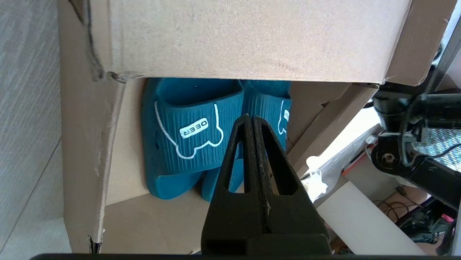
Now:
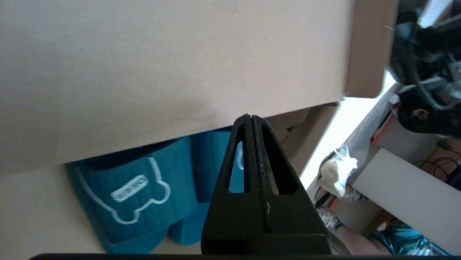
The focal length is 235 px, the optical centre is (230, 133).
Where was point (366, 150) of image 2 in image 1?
[335, 180]
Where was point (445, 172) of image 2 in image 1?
[397, 215]
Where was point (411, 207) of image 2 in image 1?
[362, 239]
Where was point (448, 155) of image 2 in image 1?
[402, 200]
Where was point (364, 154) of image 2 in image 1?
[333, 182]
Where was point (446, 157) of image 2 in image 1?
[401, 202]
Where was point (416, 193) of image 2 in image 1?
[369, 228]
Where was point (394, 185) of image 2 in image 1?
[352, 217]
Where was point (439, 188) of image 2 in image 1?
[388, 228]
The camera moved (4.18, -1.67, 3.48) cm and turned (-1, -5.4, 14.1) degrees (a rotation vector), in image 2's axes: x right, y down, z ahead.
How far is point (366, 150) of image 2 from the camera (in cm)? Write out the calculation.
Same point in image 1: (335, 180)
Lens distortion: small
Corrected for the turn = (335, 180) rotated by (1, 5.4, -14.1) degrees = (371, 147)
Shift in x = 371 - 366 = 5 px, too small to triangulate
Depth by eye ≈ 120.2 cm
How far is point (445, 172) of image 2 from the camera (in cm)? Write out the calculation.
Same point in image 1: (397, 215)
Lens distortion: small
Corrected for the turn = (397, 215) rotated by (1, 5.4, -14.1) degrees = (448, 168)
Shift in y = 168 - 172 = -4 px, too small to triangulate
Depth by eye ≈ 119.4 cm
